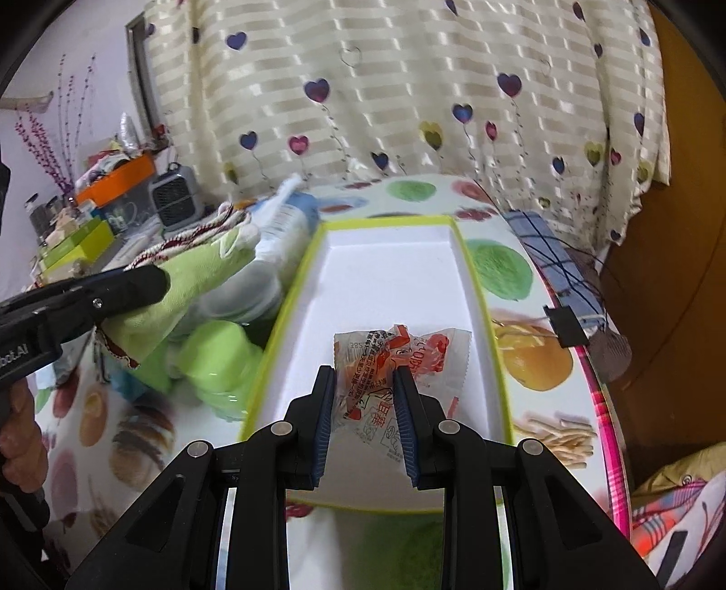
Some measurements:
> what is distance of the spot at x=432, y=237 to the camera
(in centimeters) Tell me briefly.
The spot at x=432, y=237 appears at a camera distance of 31.0 centimeters.
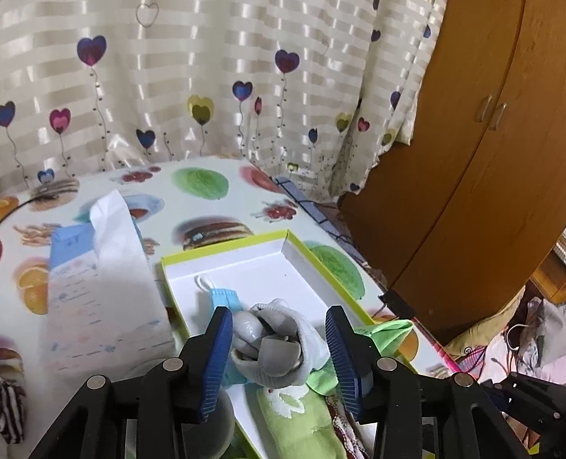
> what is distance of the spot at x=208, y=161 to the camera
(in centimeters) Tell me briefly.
The spot at x=208, y=161 appears at a camera distance of 46.2 centimeters.
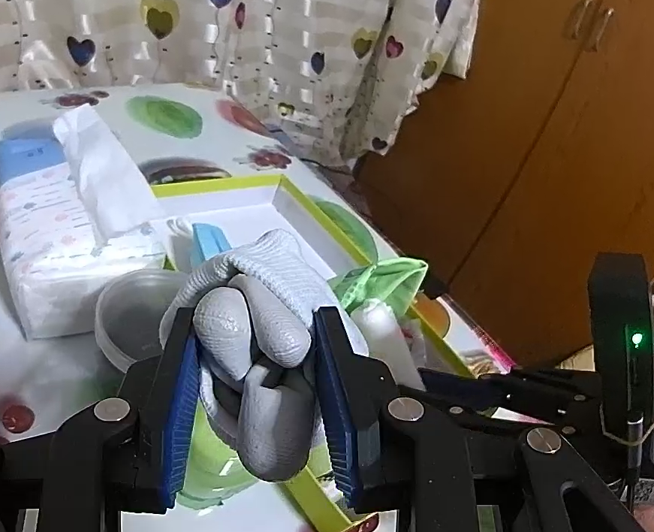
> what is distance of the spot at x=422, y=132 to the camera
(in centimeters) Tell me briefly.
The spot at x=422, y=132 appears at a camera distance of 109.4 centimeters.
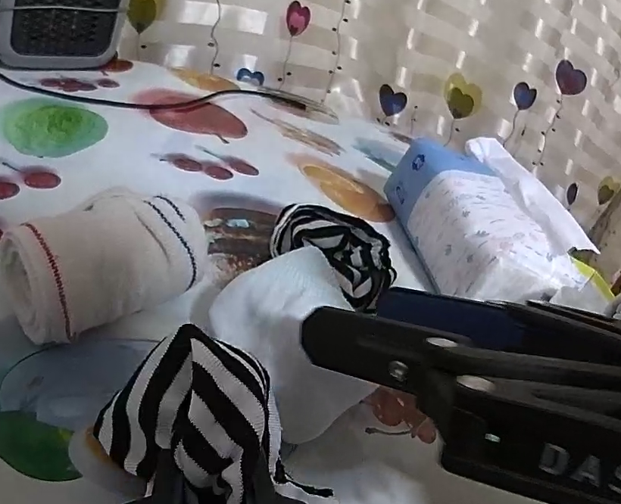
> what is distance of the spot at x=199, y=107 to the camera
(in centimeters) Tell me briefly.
The spot at x=199, y=107 appears at a camera distance of 38.9 centimeters.
